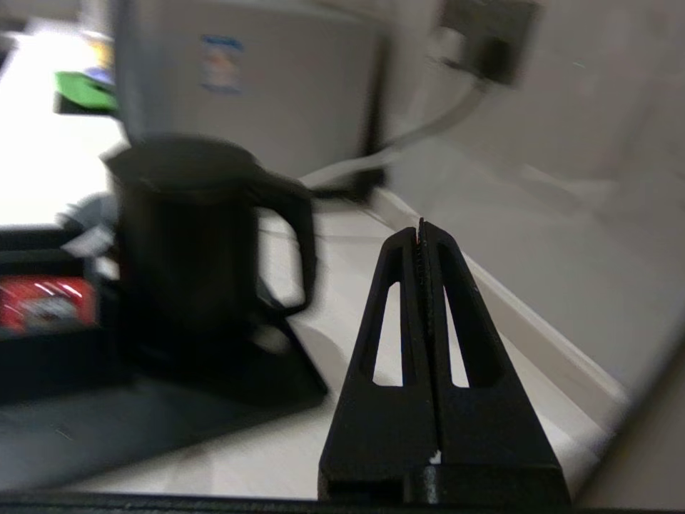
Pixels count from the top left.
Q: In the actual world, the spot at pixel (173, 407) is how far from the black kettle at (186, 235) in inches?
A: About 5.6 in
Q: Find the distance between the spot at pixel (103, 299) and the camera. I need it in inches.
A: About 15.8 in
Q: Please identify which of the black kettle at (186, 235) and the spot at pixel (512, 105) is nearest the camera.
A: The black kettle at (186, 235)
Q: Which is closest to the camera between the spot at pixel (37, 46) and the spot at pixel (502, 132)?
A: The spot at pixel (502, 132)
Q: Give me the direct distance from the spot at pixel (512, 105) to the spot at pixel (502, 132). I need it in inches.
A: About 1.3 in
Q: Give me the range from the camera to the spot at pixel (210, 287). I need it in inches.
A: About 14.8 in
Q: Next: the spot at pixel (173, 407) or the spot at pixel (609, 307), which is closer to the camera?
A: The spot at pixel (173, 407)
